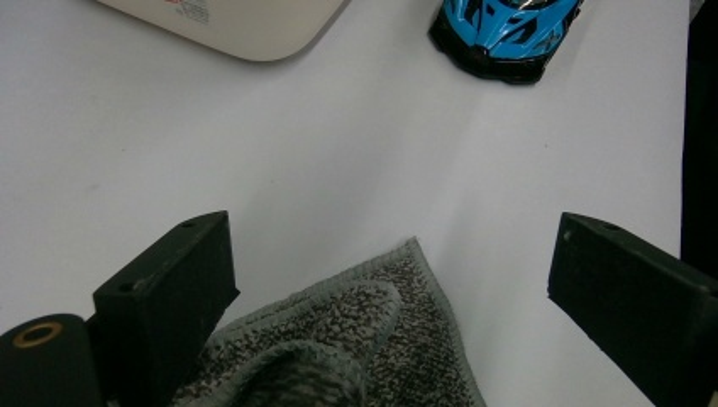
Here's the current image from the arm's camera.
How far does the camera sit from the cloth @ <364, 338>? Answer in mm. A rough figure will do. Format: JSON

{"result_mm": 102}

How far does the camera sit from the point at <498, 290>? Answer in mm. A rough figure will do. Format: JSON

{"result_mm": 154}

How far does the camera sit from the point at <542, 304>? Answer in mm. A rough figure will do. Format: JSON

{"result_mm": 152}

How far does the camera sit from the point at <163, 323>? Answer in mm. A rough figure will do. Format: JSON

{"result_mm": 64}

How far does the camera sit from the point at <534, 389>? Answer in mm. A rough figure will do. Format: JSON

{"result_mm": 139}

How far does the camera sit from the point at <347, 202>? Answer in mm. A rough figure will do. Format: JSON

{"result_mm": 169}

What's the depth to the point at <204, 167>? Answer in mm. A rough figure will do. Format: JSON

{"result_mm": 175}

